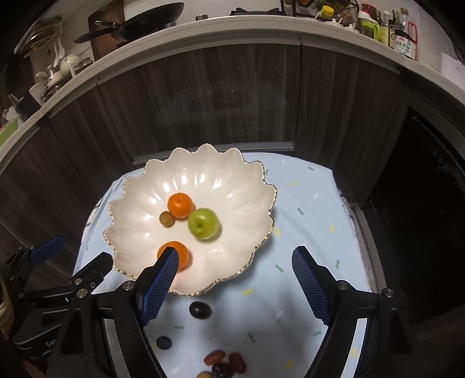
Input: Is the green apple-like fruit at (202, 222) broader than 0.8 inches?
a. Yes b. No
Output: a
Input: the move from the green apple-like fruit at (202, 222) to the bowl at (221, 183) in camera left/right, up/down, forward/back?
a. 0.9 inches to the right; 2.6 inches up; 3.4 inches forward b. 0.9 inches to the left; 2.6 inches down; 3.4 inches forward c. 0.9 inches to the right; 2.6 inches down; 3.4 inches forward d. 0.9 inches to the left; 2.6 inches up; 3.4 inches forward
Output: a
